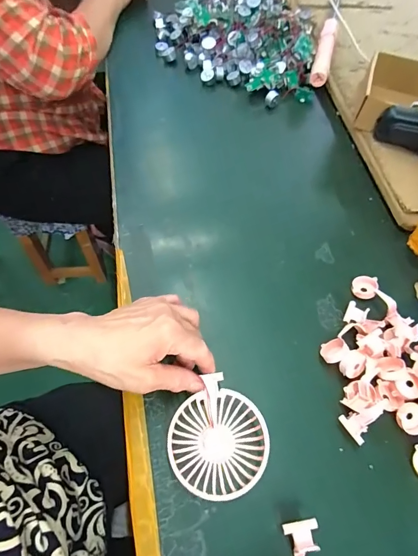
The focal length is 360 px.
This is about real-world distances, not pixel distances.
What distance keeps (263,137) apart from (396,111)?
0.190m

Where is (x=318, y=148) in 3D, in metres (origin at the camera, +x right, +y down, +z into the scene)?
(0.176, -0.210, 0.576)

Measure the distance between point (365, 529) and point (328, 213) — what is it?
0.368 meters

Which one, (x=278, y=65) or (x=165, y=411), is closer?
(x=165, y=411)

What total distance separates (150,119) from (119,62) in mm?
154

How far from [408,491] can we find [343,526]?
7.1cm

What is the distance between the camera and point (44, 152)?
2.343 ft

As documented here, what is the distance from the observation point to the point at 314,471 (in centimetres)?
34.0

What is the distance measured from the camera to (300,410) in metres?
0.368

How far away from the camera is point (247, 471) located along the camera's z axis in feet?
1.089

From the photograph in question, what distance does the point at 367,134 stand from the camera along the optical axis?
53.6 cm

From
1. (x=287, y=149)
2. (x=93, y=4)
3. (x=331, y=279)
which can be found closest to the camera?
(x=331, y=279)

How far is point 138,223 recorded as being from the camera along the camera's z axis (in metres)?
0.472

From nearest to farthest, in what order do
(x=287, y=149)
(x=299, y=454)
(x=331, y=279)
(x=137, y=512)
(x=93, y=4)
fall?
(x=137, y=512)
(x=299, y=454)
(x=331, y=279)
(x=287, y=149)
(x=93, y=4)

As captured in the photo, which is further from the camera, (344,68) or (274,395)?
(344,68)

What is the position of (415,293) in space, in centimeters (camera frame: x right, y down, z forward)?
(25.1, 1.9, 43.4)

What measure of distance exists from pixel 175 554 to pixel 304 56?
70.5cm

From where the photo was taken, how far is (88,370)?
11.57 inches

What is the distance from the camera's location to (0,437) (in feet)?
1.250

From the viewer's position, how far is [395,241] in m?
0.481

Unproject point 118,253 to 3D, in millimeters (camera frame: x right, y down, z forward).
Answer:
(-115, -31, 451)

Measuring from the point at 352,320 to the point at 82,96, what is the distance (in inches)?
28.31

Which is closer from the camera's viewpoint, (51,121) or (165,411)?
(165,411)
